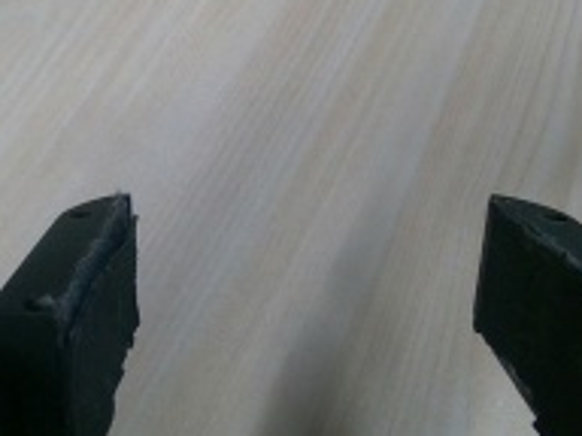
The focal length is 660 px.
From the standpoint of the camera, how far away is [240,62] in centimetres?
19.5

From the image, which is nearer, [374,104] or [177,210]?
[177,210]

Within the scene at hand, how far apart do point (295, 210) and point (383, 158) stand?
3.0 cm

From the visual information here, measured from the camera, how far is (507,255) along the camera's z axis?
98 mm

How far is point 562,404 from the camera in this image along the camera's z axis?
0.278ft

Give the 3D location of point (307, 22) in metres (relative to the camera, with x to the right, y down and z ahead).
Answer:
(0.005, -0.061, 0.205)

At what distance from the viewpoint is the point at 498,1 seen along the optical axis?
0.22m

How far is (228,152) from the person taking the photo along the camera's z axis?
0.581 ft

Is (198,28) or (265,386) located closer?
(265,386)

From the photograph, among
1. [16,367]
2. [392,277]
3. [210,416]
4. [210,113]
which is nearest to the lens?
[16,367]

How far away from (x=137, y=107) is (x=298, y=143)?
46mm

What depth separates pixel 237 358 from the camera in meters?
0.15

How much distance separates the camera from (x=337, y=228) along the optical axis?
168 millimetres

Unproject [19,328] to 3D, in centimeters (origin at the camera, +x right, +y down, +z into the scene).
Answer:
(-2.9, 1.2, 6.8)

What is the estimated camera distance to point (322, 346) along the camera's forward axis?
0.497ft

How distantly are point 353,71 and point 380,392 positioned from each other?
9.5 centimetres

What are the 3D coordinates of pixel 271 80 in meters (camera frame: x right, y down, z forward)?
(-0.006, -0.040, 0.192)

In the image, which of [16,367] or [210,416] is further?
[210,416]

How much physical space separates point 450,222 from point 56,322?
0.402 ft

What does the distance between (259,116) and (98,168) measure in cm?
4.6

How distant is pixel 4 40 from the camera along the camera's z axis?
7.55 inches

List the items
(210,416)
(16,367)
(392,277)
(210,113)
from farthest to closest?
1. (210,113)
2. (392,277)
3. (210,416)
4. (16,367)

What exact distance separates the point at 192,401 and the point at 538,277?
3.23 inches
